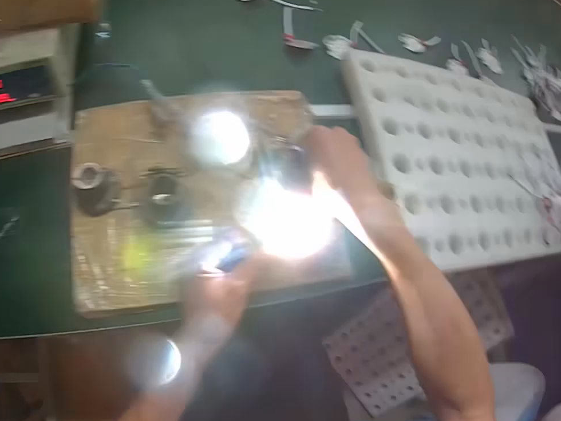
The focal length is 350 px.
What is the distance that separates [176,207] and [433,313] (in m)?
0.304

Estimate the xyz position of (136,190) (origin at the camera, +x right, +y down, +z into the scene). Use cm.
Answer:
(-17.0, -2.6, 39.3)

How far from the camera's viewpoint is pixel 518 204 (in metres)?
0.559

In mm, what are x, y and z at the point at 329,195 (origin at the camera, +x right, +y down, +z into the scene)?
(66, -20, 473)

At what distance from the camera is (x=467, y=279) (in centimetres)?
93.0

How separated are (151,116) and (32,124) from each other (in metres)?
0.173

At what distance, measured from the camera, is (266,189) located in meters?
0.437

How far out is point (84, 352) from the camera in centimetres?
79.0

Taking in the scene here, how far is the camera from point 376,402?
1.082 metres

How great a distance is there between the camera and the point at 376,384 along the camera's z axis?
1076 mm

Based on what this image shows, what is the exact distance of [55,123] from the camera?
402mm

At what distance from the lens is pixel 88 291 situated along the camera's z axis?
0.347m

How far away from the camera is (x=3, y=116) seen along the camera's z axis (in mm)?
364

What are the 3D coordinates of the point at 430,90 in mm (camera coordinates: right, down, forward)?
(281, -219, 577)

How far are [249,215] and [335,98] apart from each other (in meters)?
0.306
